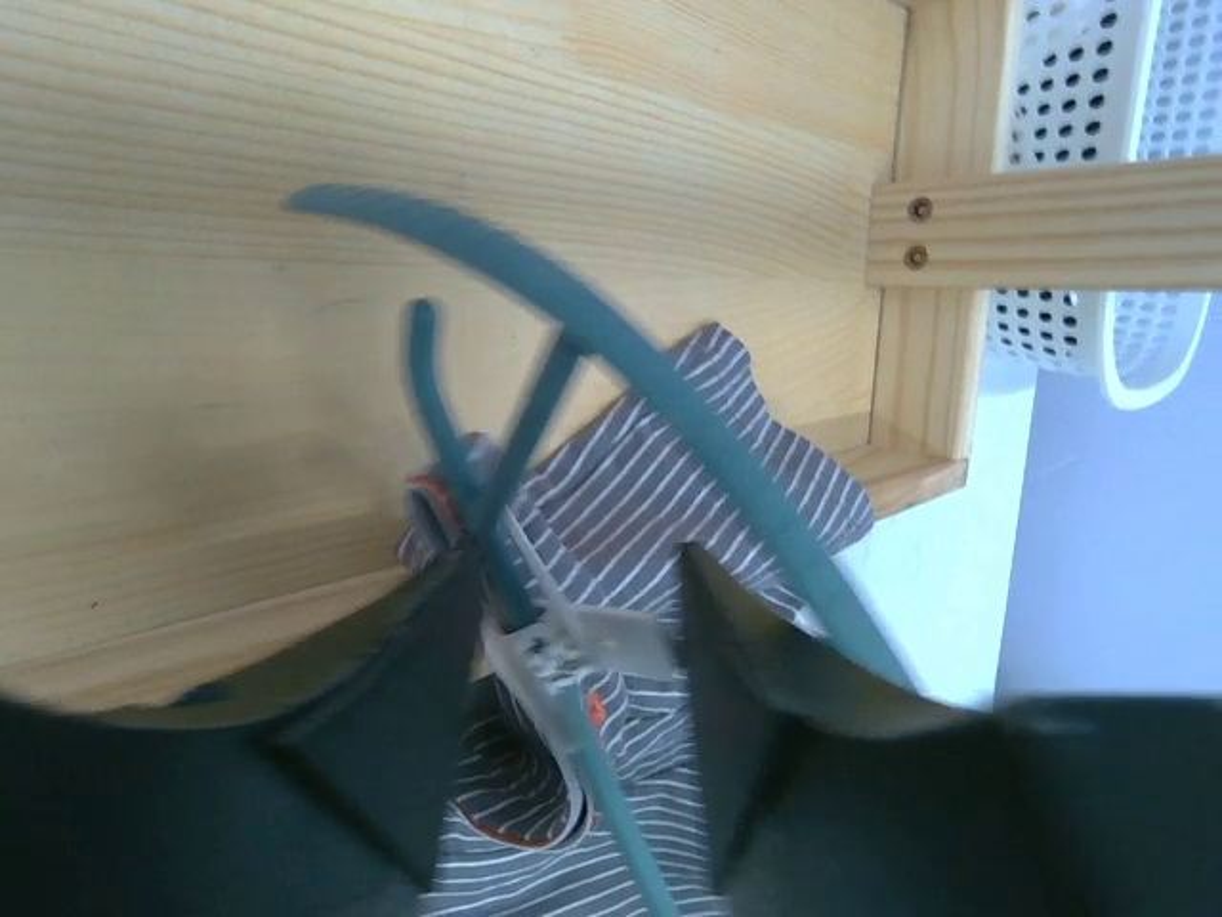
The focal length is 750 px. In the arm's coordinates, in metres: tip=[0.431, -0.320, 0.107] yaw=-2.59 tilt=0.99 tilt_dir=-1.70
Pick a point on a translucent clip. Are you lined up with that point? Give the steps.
Translucent clip: pixel (573, 646)
Where the gripper would land if lowered vertically: (384, 488)
Error right in the picture ≈ -0.004 m
Error up in the picture ≈ -0.018 m
Picture right, in the arm's axes = (cos(yaw), sin(yaw)) = (cos(-2.59), sin(-2.59)) = (-0.852, -0.524)
Picture up, in the arm's axes = (-sin(yaw), cos(yaw)) = (0.524, -0.852)
Move = error right × picture right + error up × picture up = -0.004 × (-0.852, -0.524) + (-0.018) × (0.524, -0.852) = (-0.006, 0.017) m
Target = tip + move = (0.431, -0.320) + (-0.006, 0.017) = (0.425, -0.303) m
Length of the move = √((-0.006)² + 0.017²) = 0.018 m
Lined up (within 0.02 m)? 0.018 < 0.02, so yes
